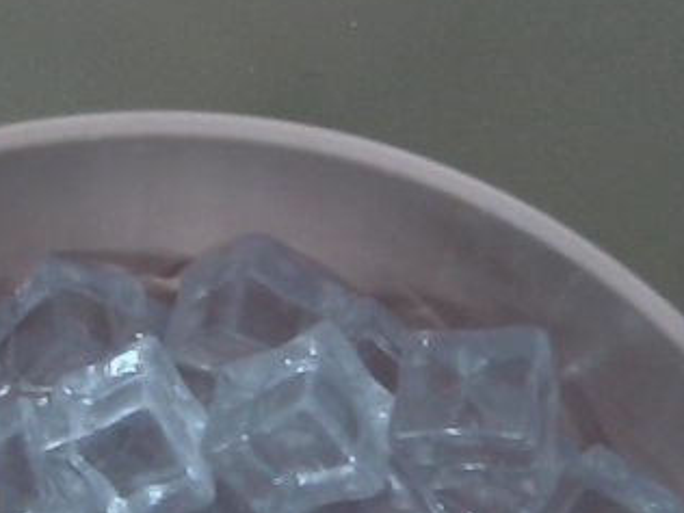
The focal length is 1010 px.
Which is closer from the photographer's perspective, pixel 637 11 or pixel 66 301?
pixel 66 301

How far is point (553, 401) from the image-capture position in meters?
0.18

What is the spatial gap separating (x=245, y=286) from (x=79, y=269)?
3.4cm

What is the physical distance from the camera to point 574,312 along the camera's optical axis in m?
0.23

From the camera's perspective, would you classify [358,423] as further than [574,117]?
No

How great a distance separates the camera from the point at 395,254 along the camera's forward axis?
22.2 centimetres

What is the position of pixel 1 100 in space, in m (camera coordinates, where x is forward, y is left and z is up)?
(0.237, 0.081, 0.037)

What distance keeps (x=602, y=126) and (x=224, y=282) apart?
10.0cm

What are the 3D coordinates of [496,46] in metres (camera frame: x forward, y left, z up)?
(0.236, -0.036, 0.049)

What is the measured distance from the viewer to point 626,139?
0.764ft

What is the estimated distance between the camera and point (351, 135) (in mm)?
235

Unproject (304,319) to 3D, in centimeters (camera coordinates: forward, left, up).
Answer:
(18.9, 0.7, -1.2)

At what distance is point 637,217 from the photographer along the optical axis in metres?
0.23

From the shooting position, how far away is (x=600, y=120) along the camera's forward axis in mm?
234

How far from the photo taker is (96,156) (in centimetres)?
21.8

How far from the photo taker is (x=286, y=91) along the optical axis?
23.6 cm

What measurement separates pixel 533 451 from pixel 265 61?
11.2 cm

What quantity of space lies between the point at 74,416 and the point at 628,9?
0.15 metres

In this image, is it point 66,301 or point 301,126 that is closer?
point 66,301

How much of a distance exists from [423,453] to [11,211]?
10.2 cm
